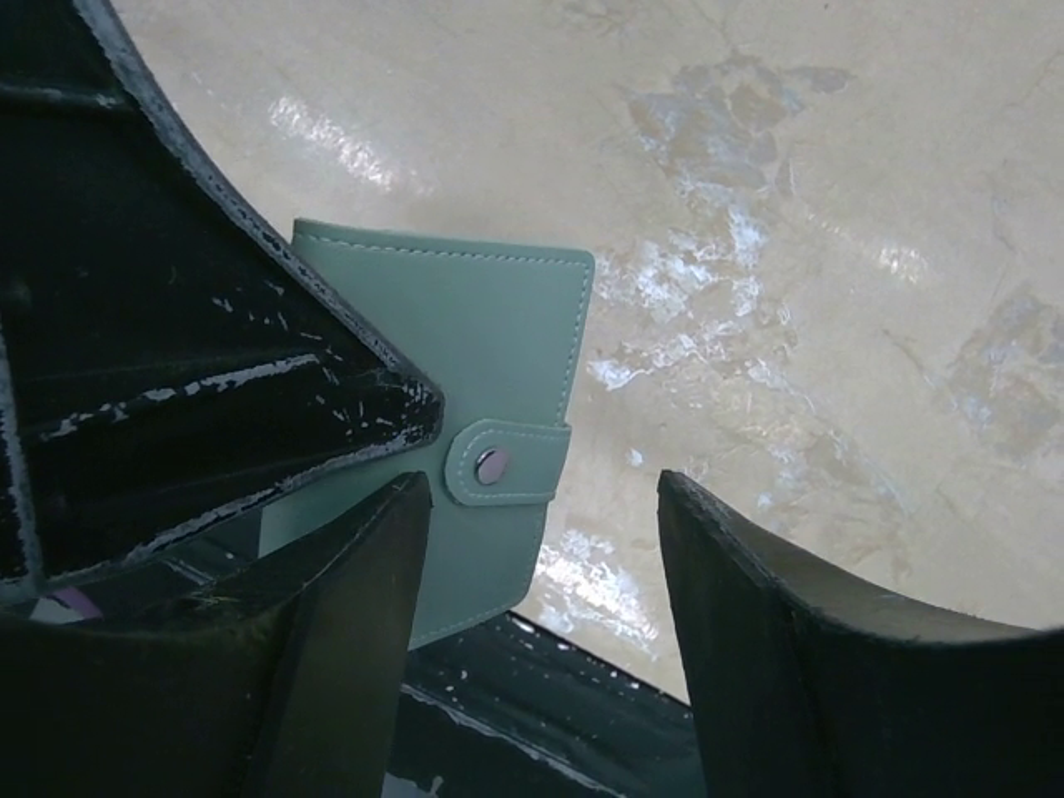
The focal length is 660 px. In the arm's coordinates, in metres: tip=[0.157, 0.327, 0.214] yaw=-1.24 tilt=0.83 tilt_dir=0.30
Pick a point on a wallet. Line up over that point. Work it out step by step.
Wallet: at (489, 316)
Spot straight below the gripper: (537, 474)
Offset right in the image ≈ -0.011 m
Offset up in the image ≈ 0.039 m
Image right, in the arm's axes = (cos(yaw), sin(yaw)) = (cos(-1.24), sin(-1.24)) = (0.325, -0.946)
Image up, in the arm's axes = (-sin(yaw), cos(yaw)) = (0.946, 0.325)
Move = offset right × image right + offset up × image up = -0.011 × (0.325, -0.946) + 0.039 × (0.946, 0.325) = (0.033, 0.023) m
New position = tip + move = (0.157, 0.327) + (0.033, 0.023) = (0.190, 0.350) m
Distance to move = √(0.033² + 0.023²) = 0.040 m
Already lined up (within 0.02 m)? 0.040 ≥ 0.02, so no
